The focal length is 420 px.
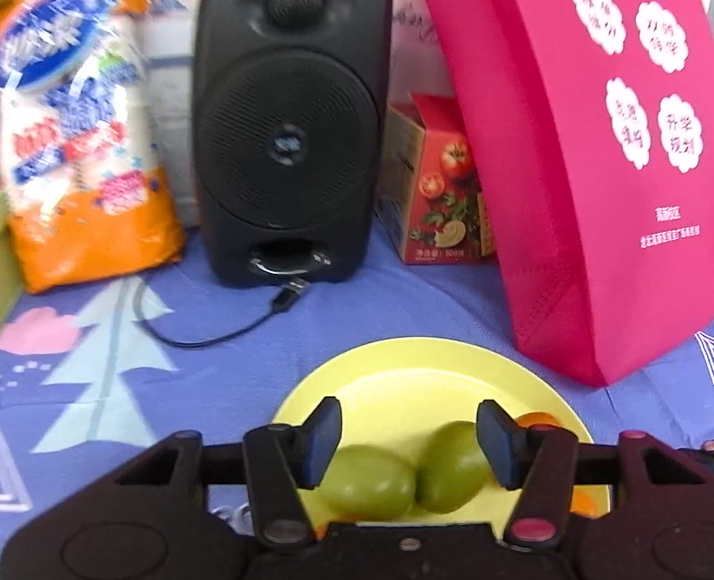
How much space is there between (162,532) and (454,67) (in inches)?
12.25

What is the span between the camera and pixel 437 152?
29.4 cm

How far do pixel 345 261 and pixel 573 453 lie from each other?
24.8 cm

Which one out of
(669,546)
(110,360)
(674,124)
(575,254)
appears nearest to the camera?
(669,546)

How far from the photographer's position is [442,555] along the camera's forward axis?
52 mm

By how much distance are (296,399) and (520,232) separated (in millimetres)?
172

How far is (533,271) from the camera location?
9.93 inches

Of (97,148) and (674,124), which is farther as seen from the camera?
(674,124)

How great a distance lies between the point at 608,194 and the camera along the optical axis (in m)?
0.231

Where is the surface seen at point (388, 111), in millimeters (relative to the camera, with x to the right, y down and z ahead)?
(25, -158, 351)

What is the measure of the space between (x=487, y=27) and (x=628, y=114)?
0.130m

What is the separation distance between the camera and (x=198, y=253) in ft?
1.109

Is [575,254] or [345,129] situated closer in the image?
[575,254]

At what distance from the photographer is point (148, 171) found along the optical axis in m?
0.285

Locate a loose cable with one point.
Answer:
(287,297)

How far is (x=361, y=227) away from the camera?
11.93 inches

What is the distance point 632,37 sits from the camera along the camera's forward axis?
257 mm

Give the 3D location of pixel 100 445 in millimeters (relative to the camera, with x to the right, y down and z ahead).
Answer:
(-147, 84, 193)
